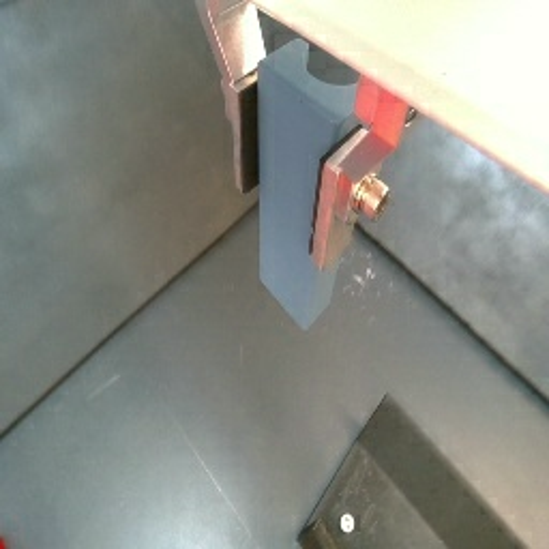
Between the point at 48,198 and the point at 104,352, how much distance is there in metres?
0.112

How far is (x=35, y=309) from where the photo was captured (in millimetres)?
277

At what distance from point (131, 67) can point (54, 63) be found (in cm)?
6.1

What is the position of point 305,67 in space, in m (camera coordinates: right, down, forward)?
(0.014, -0.059, 0.125)

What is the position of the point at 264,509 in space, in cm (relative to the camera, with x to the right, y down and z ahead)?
(-0.3, 13.9, 26.5)

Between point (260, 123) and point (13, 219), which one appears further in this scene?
point (13, 219)

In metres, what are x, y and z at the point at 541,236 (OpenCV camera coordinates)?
(0.251, -0.027, 0.306)

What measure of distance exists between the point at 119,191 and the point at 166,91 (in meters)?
0.087

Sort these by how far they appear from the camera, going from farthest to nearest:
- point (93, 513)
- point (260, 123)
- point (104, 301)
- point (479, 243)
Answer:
point (479, 243) > point (104, 301) > point (93, 513) > point (260, 123)

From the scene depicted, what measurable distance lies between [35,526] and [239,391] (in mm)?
171

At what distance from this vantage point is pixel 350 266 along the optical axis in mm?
369

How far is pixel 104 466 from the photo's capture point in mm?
271

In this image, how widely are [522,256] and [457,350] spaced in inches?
3.46

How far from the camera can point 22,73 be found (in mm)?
259

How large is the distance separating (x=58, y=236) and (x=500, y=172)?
0.406 metres

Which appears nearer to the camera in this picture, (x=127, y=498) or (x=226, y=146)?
(x=127, y=498)

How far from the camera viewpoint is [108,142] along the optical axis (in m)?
0.297

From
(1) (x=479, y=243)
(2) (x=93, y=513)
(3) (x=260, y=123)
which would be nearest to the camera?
(3) (x=260, y=123)

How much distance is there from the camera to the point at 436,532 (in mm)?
257

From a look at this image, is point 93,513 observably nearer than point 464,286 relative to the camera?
Yes

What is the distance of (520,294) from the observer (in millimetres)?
314

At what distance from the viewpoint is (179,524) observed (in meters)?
0.257

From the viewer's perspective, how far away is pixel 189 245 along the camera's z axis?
0.349 meters
